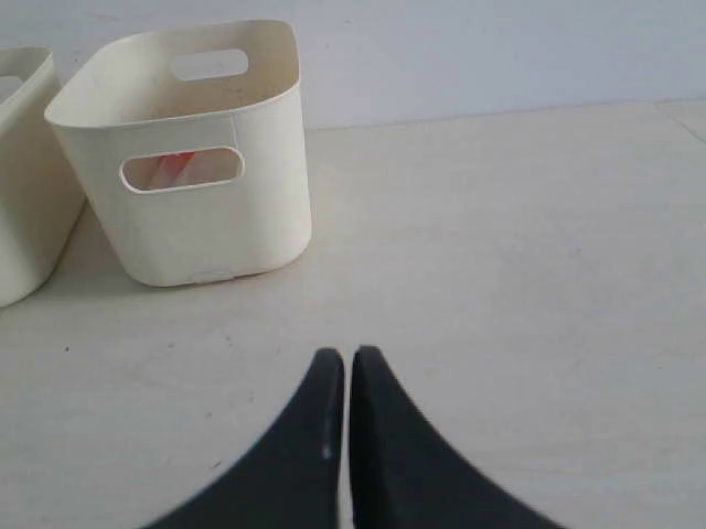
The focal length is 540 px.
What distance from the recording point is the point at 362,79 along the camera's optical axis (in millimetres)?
628

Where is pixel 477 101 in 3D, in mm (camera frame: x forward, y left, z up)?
(646, -149, 166)

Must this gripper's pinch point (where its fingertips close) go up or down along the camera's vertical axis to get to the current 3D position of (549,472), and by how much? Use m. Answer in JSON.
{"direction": "down", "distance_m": 0.086}

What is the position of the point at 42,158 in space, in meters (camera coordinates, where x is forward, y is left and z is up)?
(0.452, 0.254, 0.069)

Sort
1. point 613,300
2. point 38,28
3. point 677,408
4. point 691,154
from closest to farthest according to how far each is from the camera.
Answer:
point 677,408, point 613,300, point 691,154, point 38,28

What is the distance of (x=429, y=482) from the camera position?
6.9cm

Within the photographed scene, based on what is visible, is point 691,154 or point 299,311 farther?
point 691,154

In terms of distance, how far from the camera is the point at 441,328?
36.9 centimetres

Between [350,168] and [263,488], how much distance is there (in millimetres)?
523

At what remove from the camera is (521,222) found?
466 mm

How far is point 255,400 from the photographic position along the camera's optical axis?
33.4 cm

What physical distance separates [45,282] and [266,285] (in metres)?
0.19

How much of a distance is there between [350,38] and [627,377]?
17.43 inches

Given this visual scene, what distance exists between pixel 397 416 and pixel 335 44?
1.881 feet

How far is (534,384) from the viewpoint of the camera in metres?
0.33

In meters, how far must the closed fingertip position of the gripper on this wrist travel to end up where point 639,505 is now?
0.22

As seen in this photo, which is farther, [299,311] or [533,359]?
[299,311]

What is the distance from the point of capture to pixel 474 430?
0.30 meters

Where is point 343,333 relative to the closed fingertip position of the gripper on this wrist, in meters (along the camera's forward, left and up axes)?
(0.254, 0.005, -0.031)

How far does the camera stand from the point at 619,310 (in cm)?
36.9

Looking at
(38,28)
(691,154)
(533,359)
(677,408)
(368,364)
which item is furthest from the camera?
(38,28)

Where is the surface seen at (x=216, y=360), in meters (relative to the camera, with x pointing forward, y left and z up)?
(0.365, 0.090, -0.080)

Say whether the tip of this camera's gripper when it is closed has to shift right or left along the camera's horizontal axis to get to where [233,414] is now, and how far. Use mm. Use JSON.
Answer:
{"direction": "left", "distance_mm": 70}

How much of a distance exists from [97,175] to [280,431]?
0.33 metres

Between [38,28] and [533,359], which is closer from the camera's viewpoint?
[533,359]

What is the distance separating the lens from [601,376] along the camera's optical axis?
32.6cm

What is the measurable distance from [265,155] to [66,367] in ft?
0.65
